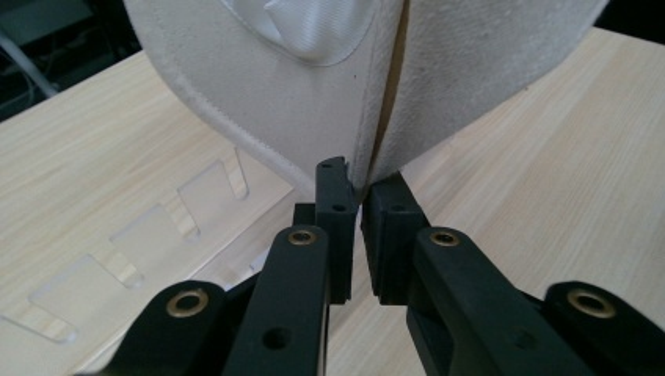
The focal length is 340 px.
**For my depth test, please say which of the point at column 29, row 99 and the point at column 463, row 303 is the farther object.
[A] the point at column 29, row 99
[B] the point at column 463, row 303**
A

**For my depth test, please say which of the point at column 268, row 232 and the point at column 251, row 326 is the farther object.
[A] the point at column 251, row 326
[B] the point at column 268, row 232**
B

**For my depth test, please say which of the point at column 643, row 267 and the point at column 179, row 127 is the farther object.
[A] the point at column 179, row 127
[B] the point at column 643, row 267**
A

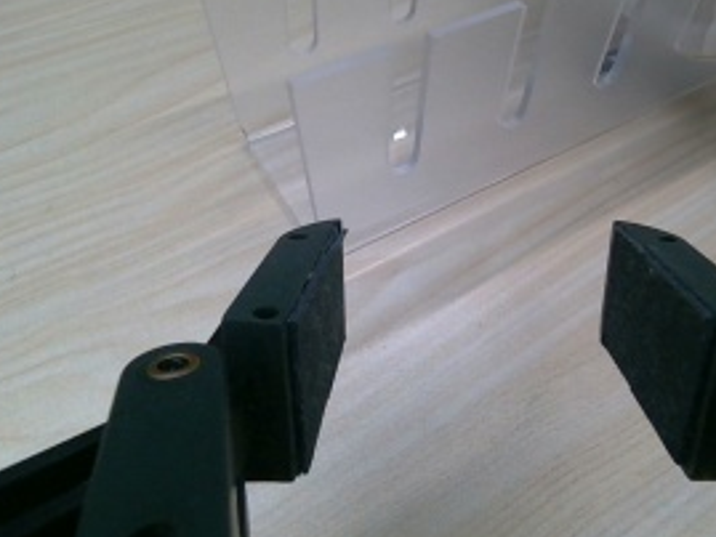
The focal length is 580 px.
**For my depth test, please say which of the point at column 352, row 30 and the rack at column 461, row 97 is the farther object.
[A] the rack at column 461, row 97
[B] the point at column 352, row 30**
B

**For my depth test, please say which of the point at column 640, row 142 and the point at column 594, row 493 is the farther object.
[A] the point at column 640, row 142
[B] the point at column 594, row 493**
A

**For my depth test, please say which of the point at column 153, row 83 and the point at column 451, row 264 is the farther object.
[A] the point at column 153, row 83
[B] the point at column 451, row 264**
A

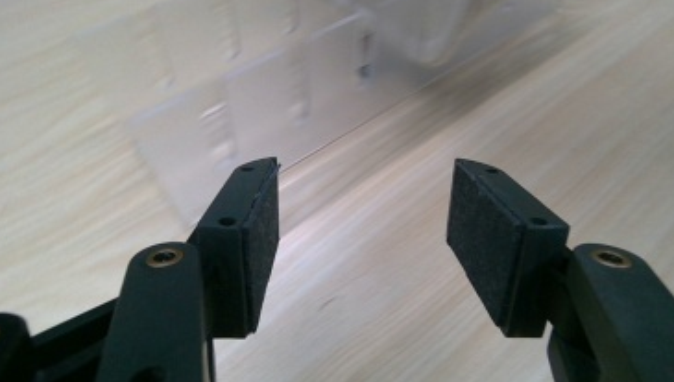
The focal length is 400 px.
**For my depth test, please say which of the point at column 270, row 143 and the point at column 409, row 100 is the farther object.
[A] the point at column 270, row 143
[B] the point at column 409, row 100**
B

**For my depth test, please say which of the point at column 37, row 107 and the point at column 233, row 83 is the farther object.
[A] the point at column 233, row 83
[B] the point at column 37, row 107**
B

**For my depth test, please say which of the point at column 571, row 272 and the point at column 632, row 120 is the farther object.
[A] the point at column 571, row 272
[B] the point at column 632, row 120**
B

